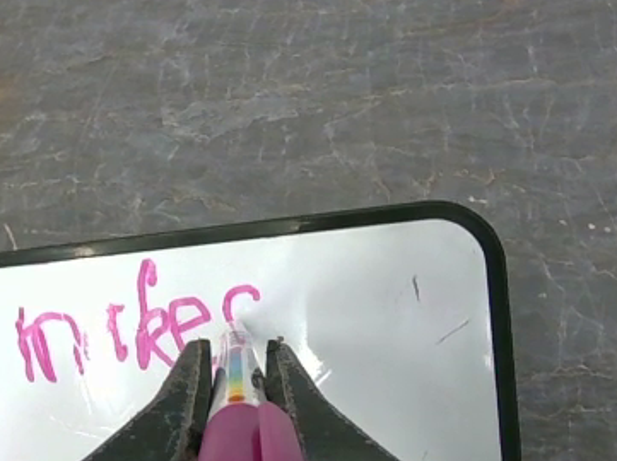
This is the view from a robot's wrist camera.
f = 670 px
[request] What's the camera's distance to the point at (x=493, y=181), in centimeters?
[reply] 37.2 centimeters.
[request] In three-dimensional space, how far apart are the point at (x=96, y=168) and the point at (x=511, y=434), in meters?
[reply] 0.338 meters.
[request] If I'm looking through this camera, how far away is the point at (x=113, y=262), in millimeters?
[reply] 225 millimeters.
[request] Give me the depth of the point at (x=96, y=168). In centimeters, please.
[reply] 45.2 centimeters.
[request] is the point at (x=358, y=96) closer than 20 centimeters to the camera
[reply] No.
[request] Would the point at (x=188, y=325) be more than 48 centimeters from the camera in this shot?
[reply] No.
